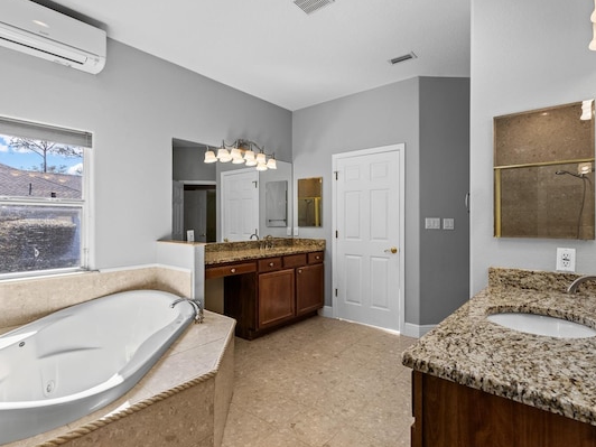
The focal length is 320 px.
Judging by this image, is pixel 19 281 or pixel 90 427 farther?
pixel 19 281

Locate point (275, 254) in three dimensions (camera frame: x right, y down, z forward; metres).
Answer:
(-0.24, 0.32, 3.30)

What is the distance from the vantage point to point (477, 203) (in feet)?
5.69

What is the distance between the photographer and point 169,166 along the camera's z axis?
9.63 feet

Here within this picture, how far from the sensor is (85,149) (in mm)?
2482

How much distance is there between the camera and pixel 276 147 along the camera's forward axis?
4.06 metres

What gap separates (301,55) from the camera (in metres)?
2.84

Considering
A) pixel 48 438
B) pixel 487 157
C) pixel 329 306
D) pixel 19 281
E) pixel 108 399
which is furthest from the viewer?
pixel 329 306

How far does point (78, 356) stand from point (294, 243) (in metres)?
2.63

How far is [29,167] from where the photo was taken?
2.26 m

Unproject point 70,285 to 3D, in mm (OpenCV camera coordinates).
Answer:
(-1635, 442, 2288)

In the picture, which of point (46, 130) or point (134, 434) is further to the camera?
point (46, 130)

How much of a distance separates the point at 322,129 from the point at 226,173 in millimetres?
1333

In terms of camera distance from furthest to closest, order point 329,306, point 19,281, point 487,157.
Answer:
point 329,306 → point 19,281 → point 487,157

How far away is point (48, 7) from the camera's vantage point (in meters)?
2.17

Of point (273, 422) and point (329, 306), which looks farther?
point (329, 306)

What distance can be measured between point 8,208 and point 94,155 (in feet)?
2.14

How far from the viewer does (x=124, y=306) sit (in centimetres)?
237

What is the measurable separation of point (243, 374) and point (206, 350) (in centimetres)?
85

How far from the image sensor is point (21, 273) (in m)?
2.19

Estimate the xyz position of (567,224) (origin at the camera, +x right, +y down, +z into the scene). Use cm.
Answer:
(124, 1, 148)

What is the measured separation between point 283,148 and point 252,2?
210cm

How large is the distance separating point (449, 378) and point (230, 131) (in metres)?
3.24
